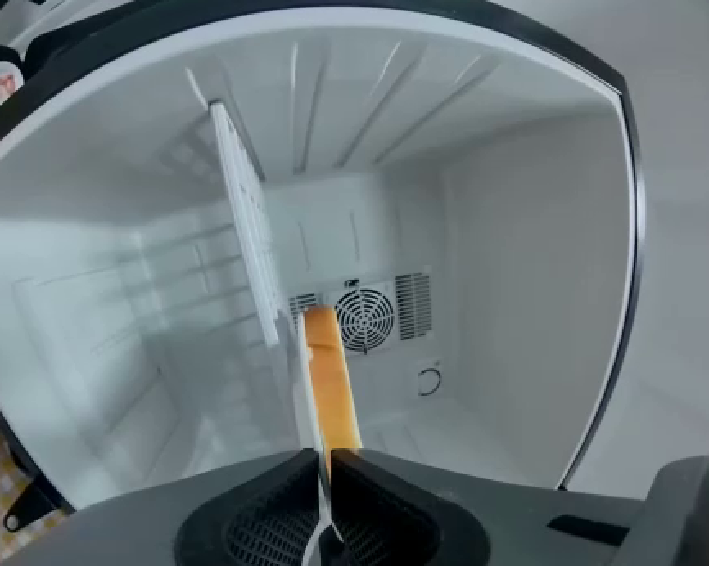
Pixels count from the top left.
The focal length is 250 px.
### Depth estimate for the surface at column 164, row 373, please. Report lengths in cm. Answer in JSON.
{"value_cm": 22.4}

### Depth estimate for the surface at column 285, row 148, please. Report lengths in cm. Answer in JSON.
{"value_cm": 16.8}

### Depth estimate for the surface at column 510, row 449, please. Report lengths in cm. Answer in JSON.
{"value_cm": 23.1}

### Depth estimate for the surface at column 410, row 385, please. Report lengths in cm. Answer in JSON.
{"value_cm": 33.8}

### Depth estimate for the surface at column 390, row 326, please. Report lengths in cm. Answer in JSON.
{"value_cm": 30.9}

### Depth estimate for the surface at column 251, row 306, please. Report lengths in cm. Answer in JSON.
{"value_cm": 26.8}

